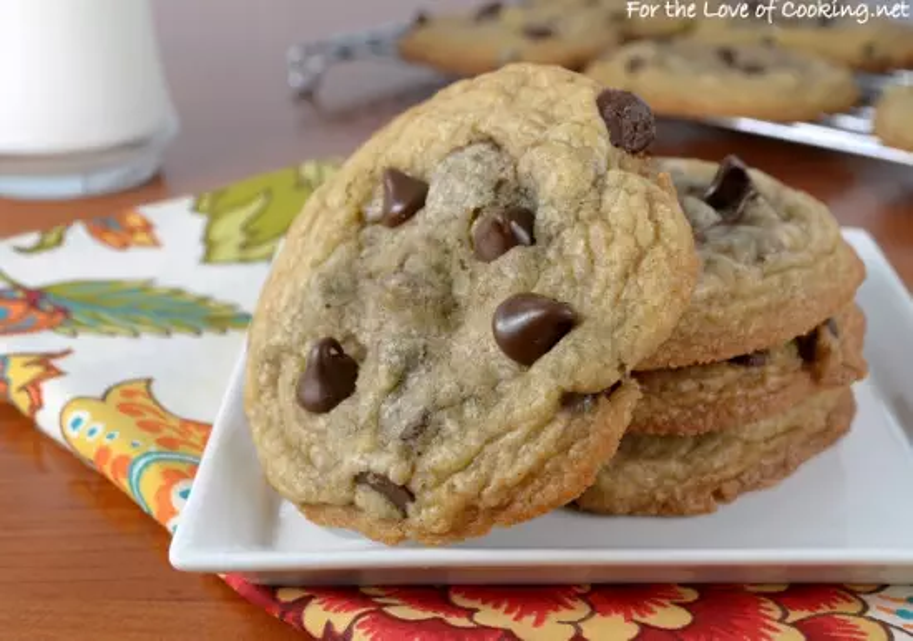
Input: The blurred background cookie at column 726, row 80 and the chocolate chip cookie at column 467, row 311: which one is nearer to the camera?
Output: chocolate chip cookie
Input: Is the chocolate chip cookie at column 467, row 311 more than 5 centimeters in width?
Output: Yes
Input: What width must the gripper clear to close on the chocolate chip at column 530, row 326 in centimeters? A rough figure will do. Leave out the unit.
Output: 1
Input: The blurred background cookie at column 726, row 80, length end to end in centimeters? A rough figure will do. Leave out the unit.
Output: 8
